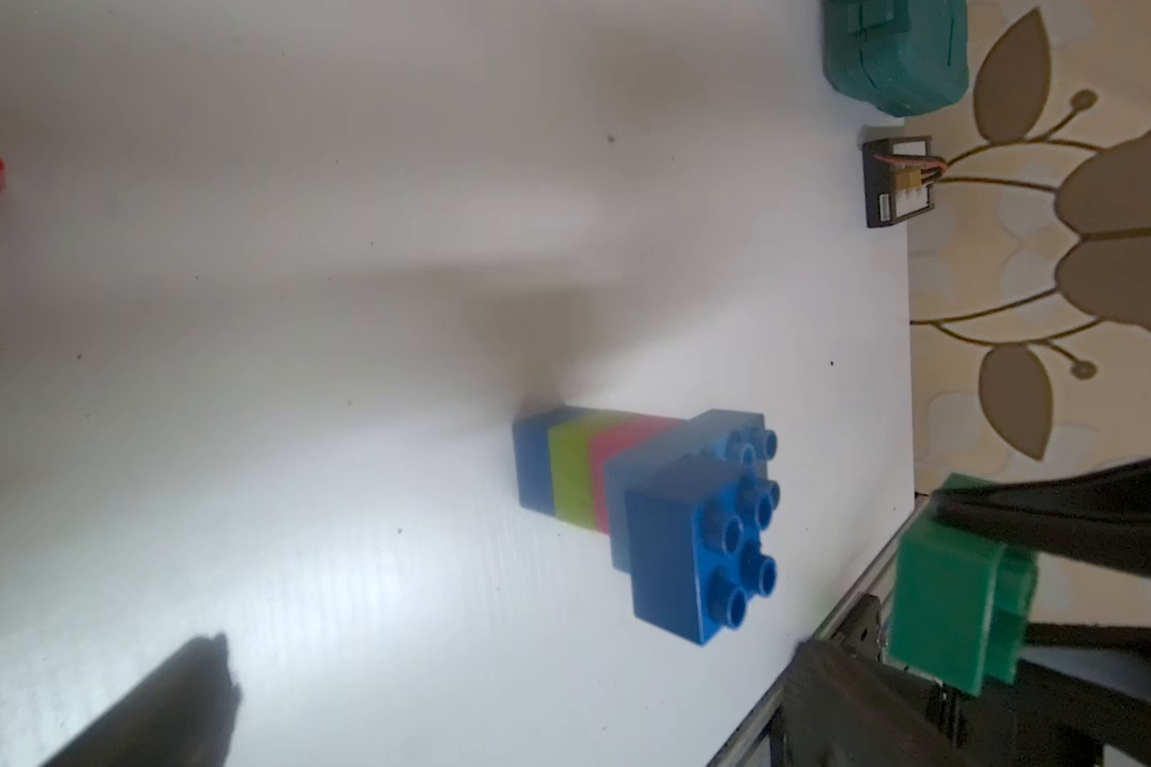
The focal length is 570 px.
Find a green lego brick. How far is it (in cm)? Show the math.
Location: (953, 604)
Endpoints: (941, 682), (974, 534)
Size in pixels = √((974 − 941)² + (682 − 534)²) = 152 px
Real size ≈ 3.7 cm
Distance from the camera = focal length × real size ÷ size in pixels = 570 × 3.7 ÷ 152 = 13.9 cm
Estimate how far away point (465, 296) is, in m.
0.199
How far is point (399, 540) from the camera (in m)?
0.184
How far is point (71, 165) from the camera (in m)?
0.127
